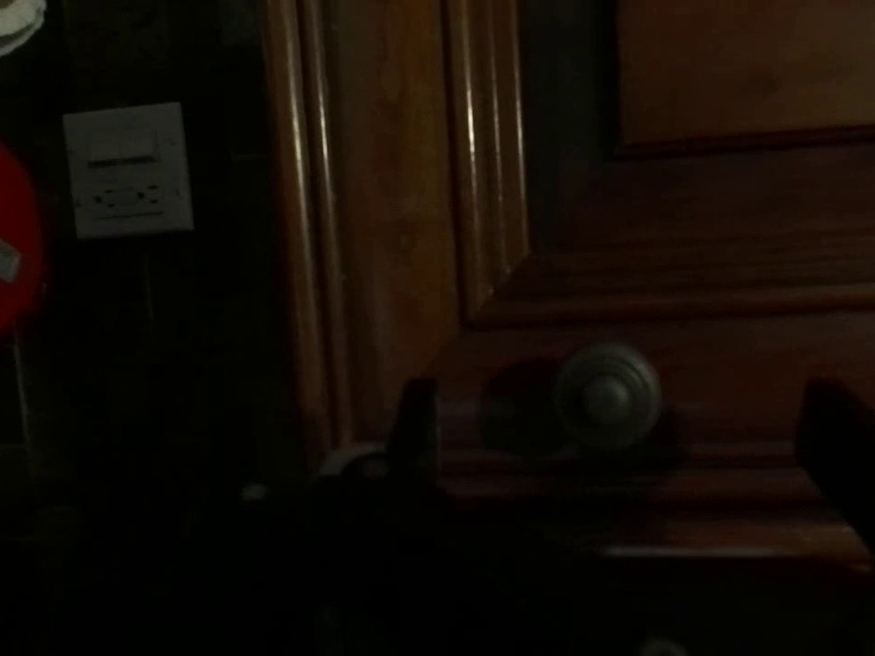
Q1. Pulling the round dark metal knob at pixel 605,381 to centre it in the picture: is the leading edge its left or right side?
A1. left

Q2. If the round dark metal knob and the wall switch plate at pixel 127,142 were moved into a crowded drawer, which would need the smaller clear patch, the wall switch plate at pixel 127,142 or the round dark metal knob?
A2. the round dark metal knob

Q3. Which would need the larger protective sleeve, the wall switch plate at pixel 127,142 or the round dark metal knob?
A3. the wall switch plate

